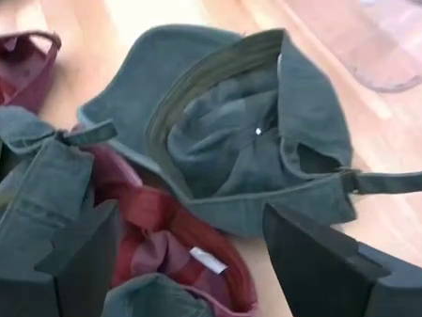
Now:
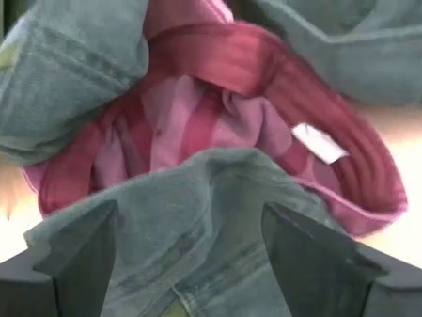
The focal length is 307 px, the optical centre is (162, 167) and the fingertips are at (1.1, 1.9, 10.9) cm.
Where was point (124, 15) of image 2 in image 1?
[73, 188]
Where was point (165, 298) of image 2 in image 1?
out of view
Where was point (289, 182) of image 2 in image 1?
[182, 295]
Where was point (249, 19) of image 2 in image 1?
[151, 184]
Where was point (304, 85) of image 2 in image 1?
[192, 222]
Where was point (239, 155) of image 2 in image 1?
[147, 280]
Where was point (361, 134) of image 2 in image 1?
[231, 254]
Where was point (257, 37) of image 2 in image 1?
[156, 195]
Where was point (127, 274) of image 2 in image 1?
out of view
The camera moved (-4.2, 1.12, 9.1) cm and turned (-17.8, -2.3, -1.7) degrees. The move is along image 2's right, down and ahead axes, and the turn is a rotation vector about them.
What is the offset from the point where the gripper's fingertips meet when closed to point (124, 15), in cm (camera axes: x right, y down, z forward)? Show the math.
Same point in image 1: (73, 188)
Lens distortion: small
Corrected for the turn = (73, 188) rotated by (17.8, 2.3, 1.7) degrees = (85, 89)
Parallax in y = 89 - 15 = 74 px
Pixels from centre = 89 - 167 = -78 px
Depth = (focal length × move down - pixels from centre × move ahead) / parallax = (307 × 1.12 - (-78) × 9.1) / 74 = (343.84 - (-709.8)) / 74 = 1053.64 / 74 = 14.2 cm
Right of the camera = (x - centre x) × depth / focal length = (124 - 162) × 14.2 / 307 = -1.8 cm
Down from the camera = (y - centre y) × depth / focal length = (15 - 167) × 14.2 / 307 = -7.0 cm
From the fingertips = (right, down, depth) - fingertips = (-1.8, -7.0, 14.2) - (1.1, 1.9, 10.9) = (-2.9, -8.9, 3.3) cm
Between the fingers? no
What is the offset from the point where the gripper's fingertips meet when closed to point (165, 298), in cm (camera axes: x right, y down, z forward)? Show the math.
Same point in image 1: out of view, so can't triangulate
Depth ≈ 18.5 cm
Right of the camera = (x - centre x) × depth / focal length = (165 - 162) × 18.5 / 307 = 0.2 cm
Down from the camera = (y - centre y) × depth / focal length = (298 - 167) × 18.5 / 307 = 7.9 cm
From the fingertips = (right, down, depth) - fingertips = (0.2, 7.9, 18.5) - (1.1, 1.9, 10.9) = (-0.9, 6.0, 7.6) cm
Between the fingers? no
